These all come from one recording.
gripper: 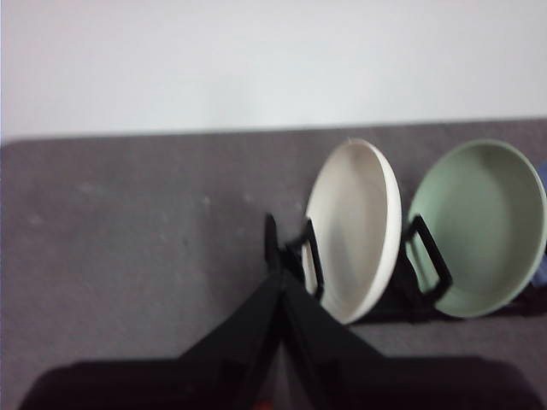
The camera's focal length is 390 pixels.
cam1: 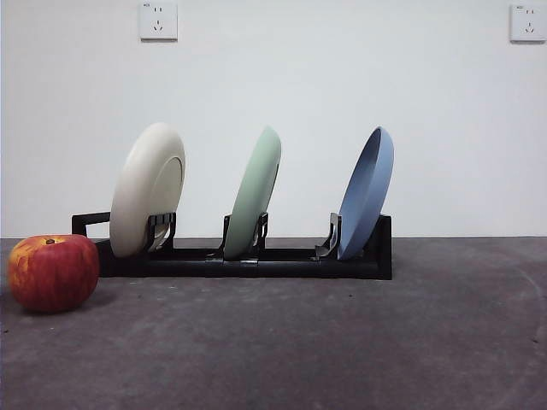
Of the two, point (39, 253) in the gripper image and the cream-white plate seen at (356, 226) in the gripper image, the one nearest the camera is the cream-white plate seen at (356, 226) in the gripper image.
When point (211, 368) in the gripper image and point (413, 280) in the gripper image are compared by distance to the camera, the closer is point (211, 368) in the gripper image.
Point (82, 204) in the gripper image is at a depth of 58.5cm.
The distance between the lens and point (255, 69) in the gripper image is 67.1cm.
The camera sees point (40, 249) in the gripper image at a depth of 52.1cm.
